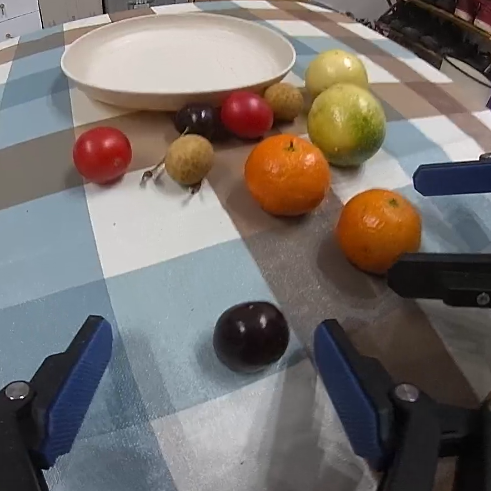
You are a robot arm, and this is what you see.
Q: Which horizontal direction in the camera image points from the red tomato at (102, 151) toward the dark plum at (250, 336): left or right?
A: right
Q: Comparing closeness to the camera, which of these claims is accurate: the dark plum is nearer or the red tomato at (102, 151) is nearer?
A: the dark plum is nearer
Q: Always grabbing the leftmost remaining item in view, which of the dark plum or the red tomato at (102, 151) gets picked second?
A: the dark plum
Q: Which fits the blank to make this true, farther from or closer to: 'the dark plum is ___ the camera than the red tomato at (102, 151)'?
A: closer to
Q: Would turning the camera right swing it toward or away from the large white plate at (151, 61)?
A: away from
